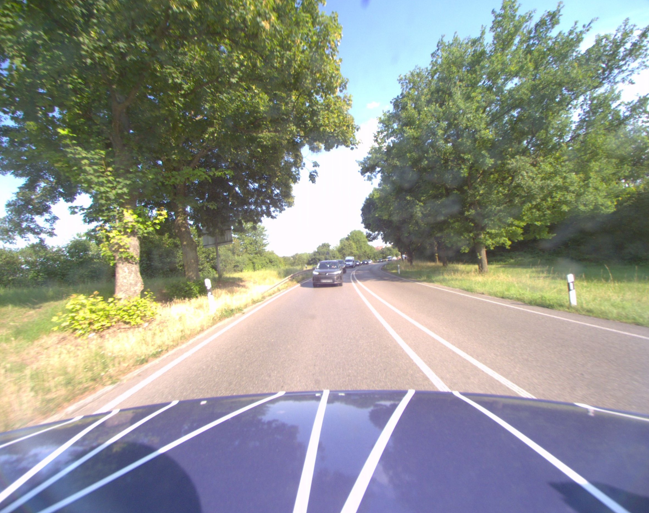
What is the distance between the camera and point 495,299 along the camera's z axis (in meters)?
9.71

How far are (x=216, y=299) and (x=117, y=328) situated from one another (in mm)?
4962

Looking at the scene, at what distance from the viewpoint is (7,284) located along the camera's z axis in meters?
14.3

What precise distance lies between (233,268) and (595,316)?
114ft

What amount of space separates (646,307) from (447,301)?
17.4ft

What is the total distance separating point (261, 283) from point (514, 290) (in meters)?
14.1

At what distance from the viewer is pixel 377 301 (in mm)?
9885

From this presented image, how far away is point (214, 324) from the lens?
252 inches

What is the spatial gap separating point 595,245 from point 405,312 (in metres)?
33.5

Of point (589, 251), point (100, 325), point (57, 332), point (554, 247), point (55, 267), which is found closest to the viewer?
point (100, 325)

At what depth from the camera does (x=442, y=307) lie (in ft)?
27.0

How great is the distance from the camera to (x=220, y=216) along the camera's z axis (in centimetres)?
1515

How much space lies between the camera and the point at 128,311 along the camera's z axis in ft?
17.6

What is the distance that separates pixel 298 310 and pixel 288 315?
79 cm

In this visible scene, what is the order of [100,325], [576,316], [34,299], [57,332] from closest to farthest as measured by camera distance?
[100,325]
[57,332]
[576,316]
[34,299]

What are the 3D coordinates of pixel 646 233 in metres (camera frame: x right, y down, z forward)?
(33.40, -2.36, 25.88)

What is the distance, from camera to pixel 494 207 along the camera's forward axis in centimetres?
1365

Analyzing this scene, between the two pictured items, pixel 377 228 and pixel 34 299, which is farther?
pixel 377 228

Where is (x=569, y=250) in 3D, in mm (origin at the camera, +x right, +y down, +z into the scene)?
(33432, -756, 34062)

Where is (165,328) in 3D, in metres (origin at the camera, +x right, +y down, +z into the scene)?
(-3.79, 1.72, 5.97)

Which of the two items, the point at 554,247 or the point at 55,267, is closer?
the point at 55,267

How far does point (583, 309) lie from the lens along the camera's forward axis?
6896 millimetres

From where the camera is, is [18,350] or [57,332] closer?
[18,350]
